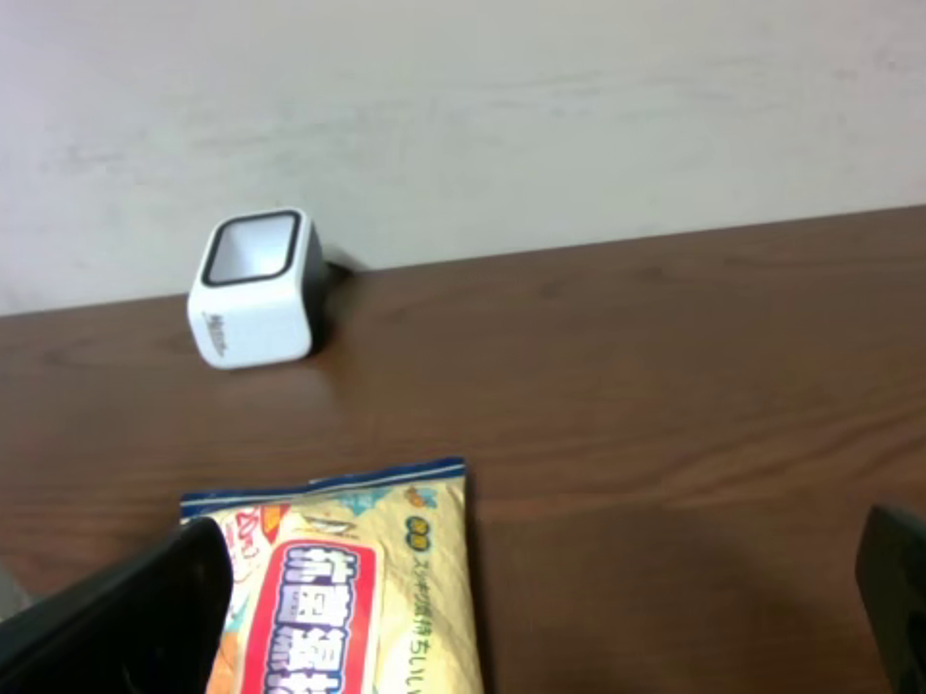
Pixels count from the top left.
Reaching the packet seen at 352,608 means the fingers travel 0.068 metres to the left, 0.116 metres down and 0.099 metres forward.
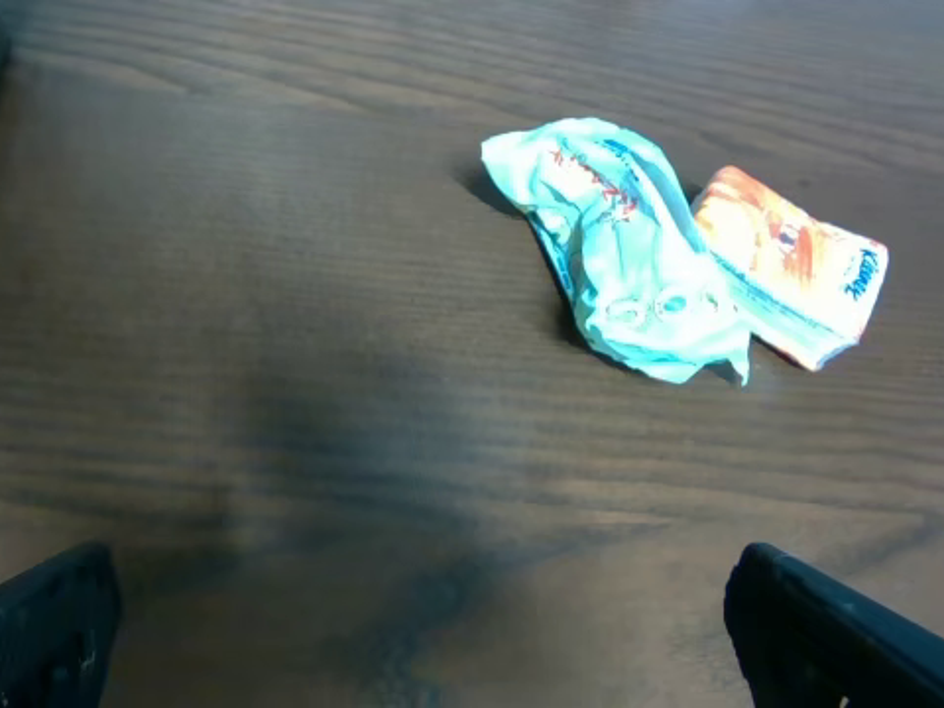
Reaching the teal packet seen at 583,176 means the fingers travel 0.060 metres to the right, 0.030 metres up and 0.159 metres forward.
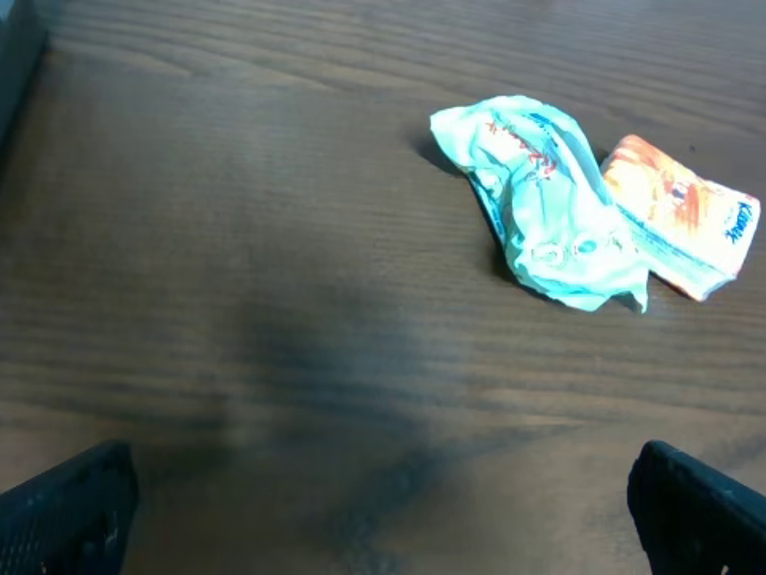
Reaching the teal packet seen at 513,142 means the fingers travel 0.060 metres to the right, 0.030 metres up and 0.159 metres forward.
